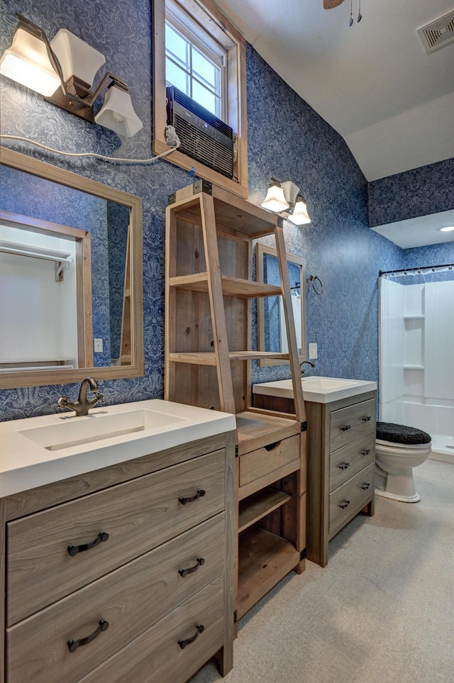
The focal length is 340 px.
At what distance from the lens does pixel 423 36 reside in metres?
2.05

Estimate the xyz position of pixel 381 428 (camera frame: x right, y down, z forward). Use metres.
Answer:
(1.17, 0.66, 2.61)

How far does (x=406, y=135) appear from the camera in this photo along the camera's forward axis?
2.98 metres

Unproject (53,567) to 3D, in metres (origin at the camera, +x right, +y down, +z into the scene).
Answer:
(-0.38, 0.50, 0.76)

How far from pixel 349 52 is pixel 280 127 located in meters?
0.56

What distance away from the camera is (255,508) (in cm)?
159

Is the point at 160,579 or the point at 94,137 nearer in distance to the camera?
the point at 160,579

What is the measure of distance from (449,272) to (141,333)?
377 centimetres

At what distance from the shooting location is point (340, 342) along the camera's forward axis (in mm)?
3000

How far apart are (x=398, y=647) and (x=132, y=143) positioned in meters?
2.27

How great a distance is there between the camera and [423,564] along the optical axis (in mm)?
1799

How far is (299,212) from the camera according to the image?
7.57 feet

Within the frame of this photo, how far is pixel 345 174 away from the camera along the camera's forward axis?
3.11 metres

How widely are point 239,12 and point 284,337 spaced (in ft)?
6.06

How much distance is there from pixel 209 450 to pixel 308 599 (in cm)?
101

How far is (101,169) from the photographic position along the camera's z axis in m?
1.36

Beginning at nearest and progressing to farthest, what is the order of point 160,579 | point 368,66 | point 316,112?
point 160,579 → point 368,66 → point 316,112

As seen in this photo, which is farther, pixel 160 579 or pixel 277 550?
pixel 277 550

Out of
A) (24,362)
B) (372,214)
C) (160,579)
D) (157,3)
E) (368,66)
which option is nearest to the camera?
(160,579)

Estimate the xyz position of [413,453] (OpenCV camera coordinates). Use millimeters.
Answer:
(1277, 769, 2361)

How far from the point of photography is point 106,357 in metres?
1.37

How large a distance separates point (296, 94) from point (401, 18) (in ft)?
2.39

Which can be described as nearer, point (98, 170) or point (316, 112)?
point (98, 170)
